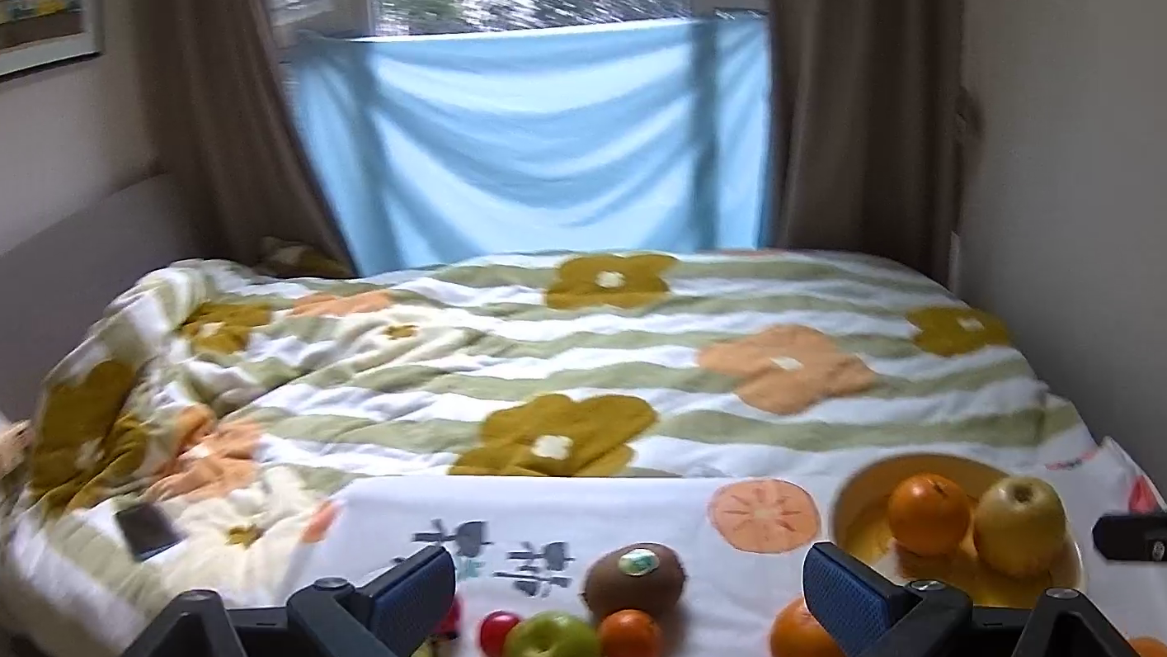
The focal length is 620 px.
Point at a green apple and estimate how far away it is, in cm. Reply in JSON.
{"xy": [549, 655], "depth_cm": 30.4}
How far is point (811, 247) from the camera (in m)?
1.528
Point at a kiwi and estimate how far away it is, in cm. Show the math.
Pixel: (641, 573)
Opposite edges: (584, 581), (684, 580)
Apparent span = √((684 - 584)² + (581 - 580)²) = 100 px
Physical span ≈ 6.1 cm
Depth = focal length × physical span / apparent span = 620 × 6.1 / 100 = 37.8 cm
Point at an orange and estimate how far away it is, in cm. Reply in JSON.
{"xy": [929, 513], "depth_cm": 37.1}
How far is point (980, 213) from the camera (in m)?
1.276
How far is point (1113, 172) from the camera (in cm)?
78.5
